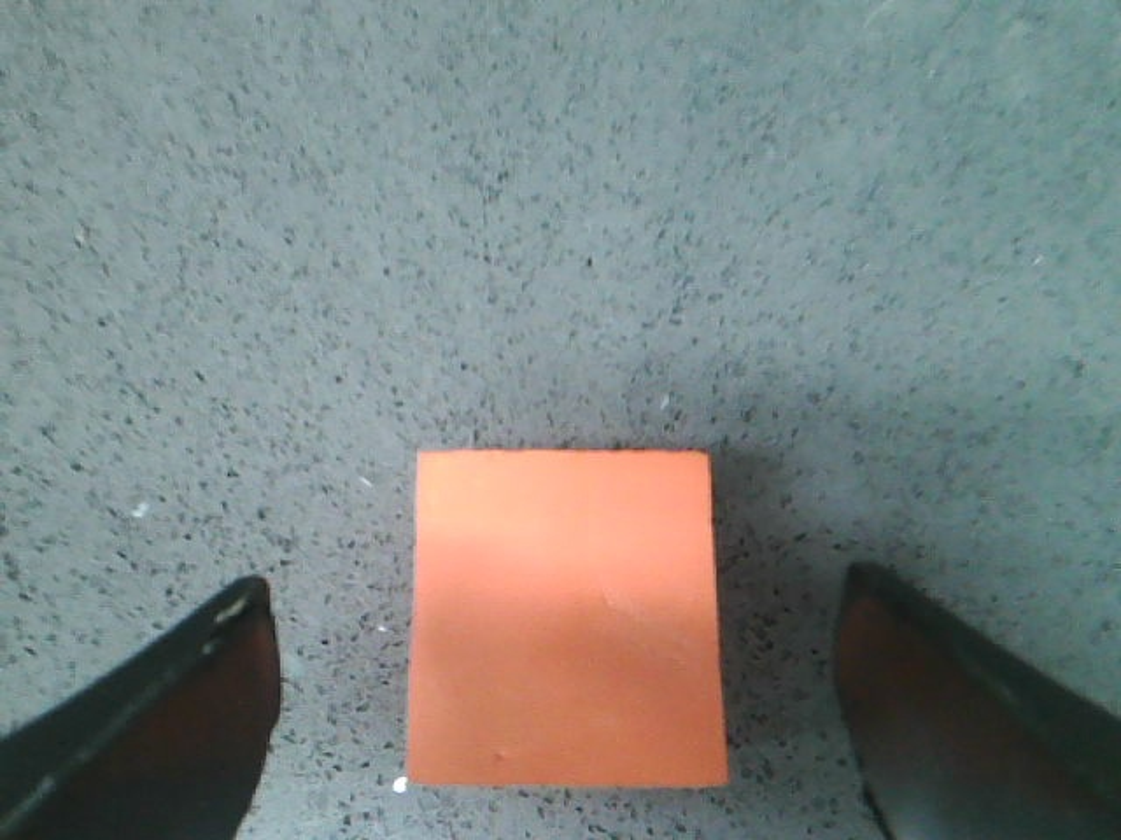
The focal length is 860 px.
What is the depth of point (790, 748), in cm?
21.5
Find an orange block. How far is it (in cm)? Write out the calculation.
Location: (566, 664)
Edge pixels: (567, 452), (567, 784)
Apparent span = 784 - 452 = 332 px
True span ≈ 6.2 cm
Distance from the camera = focal length × true span / apparent span = 860 × 6.2 / 332 = 16.1 cm
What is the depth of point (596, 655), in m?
0.163
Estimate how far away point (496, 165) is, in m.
0.269
